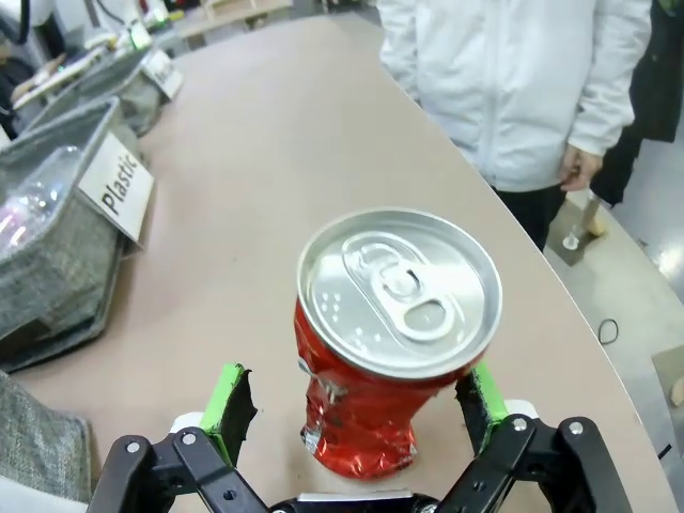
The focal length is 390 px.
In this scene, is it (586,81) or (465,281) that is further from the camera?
(586,81)

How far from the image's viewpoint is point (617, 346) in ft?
3.378

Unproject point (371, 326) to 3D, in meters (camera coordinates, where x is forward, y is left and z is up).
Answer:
(0.088, -0.007, -0.014)

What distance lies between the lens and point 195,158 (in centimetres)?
40.2

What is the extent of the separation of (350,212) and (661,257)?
1.576 metres

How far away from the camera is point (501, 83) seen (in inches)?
20.47

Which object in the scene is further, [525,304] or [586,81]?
[586,81]

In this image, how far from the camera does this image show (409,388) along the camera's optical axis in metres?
0.087

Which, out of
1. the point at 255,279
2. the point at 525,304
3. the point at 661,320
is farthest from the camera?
the point at 661,320

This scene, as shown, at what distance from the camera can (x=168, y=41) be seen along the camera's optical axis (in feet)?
5.505

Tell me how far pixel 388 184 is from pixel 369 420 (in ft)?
0.736

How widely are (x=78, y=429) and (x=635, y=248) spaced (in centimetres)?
173.0

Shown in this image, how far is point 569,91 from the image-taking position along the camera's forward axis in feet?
1.558

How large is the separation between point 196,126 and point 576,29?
542 mm

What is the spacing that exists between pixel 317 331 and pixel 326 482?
125mm

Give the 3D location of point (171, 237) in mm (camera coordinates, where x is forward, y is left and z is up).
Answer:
(315, 148, 24)

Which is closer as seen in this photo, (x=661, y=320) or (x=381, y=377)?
(x=381, y=377)

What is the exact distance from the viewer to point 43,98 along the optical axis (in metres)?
1.617

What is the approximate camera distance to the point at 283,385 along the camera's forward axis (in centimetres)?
21.0

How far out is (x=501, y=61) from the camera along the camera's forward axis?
49.8 cm

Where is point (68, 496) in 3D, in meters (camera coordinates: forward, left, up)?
(0.142, 0.146, -0.123)

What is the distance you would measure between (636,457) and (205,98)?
63.2 cm

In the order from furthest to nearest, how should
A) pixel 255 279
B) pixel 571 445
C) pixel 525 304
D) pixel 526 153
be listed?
1. pixel 526 153
2. pixel 255 279
3. pixel 525 304
4. pixel 571 445
